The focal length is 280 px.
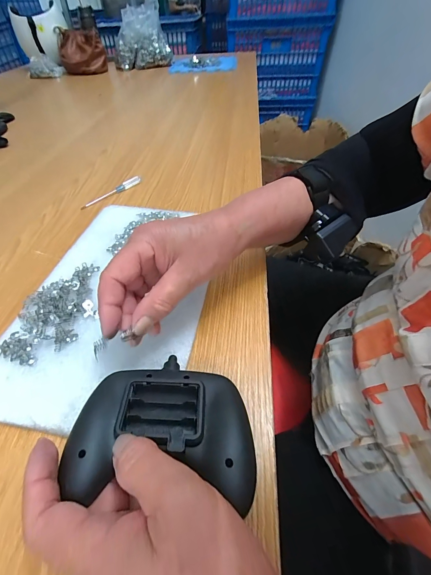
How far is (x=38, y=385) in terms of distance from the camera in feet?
0.783

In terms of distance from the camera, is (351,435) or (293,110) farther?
(293,110)

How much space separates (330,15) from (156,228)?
227.3cm

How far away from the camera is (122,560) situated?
127 mm

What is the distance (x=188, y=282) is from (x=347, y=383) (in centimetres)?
20.5

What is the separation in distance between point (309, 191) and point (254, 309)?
13.5 cm

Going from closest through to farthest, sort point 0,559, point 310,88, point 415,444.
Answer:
point 0,559 → point 415,444 → point 310,88

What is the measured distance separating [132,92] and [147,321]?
117.7 cm

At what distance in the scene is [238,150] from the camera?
60.9cm

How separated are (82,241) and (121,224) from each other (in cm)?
6.0

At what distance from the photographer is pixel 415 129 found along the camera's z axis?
263mm

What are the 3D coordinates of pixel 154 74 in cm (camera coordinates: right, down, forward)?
(-27.7, -96.4, 118.9)

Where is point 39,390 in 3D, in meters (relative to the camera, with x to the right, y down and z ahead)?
(-0.150, 0.086, 0.235)

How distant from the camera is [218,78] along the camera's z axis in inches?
42.44

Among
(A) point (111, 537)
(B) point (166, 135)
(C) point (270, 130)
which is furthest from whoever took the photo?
(C) point (270, 130)

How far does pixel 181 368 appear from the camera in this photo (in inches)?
10.01

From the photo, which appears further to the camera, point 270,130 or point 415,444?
point 270,130

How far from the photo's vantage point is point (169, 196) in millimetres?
477

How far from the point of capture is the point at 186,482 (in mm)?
142

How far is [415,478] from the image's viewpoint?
0.763 feet

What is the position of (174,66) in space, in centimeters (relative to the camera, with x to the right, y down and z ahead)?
(-19.3, -103.1, 122.7)

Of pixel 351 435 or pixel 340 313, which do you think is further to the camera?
pixel 340 313

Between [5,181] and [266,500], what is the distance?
658 millimetres
